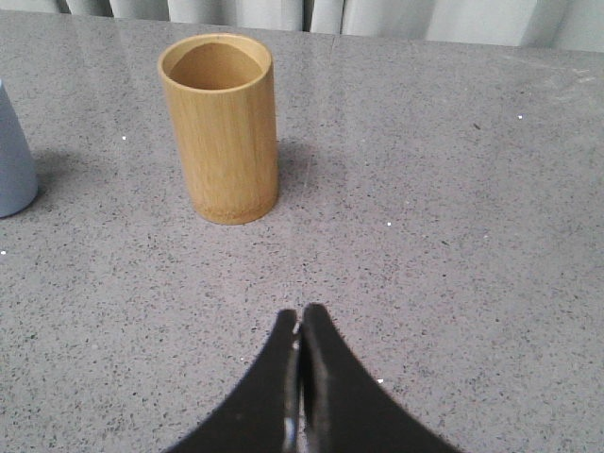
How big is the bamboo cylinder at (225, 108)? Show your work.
Real span ≈ 14.8 cm
Edge pixels: (207, 34), (253, 219)
Apparent span = √((253 − 207)² + (219 − 34)²) = 191 px
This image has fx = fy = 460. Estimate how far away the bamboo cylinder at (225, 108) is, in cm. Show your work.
Distance = focal length × real span / apparent span = 460 × 14.8 / 191 = 35.6 cm
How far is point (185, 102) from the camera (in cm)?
30.1
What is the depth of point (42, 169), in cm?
43.8
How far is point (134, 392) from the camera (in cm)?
29.5
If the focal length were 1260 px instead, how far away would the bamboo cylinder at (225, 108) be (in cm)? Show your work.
Distance = focal length × real span / apparent span = 1260 × 14.8 / 191 = 97.6 cm
